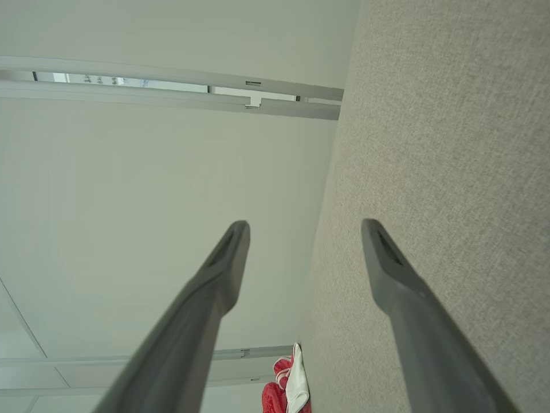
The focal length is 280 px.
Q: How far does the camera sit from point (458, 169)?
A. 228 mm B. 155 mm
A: B. 155 mm
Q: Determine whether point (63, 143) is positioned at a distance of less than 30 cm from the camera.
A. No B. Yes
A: A. No
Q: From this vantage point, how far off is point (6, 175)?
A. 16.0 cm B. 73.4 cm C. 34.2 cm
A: B. 73.4 cm
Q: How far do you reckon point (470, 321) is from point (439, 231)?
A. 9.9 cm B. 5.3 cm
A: B. 5.3 cm
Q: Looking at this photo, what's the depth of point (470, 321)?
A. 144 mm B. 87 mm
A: A. 144 mm
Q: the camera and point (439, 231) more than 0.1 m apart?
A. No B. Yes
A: B. Yes
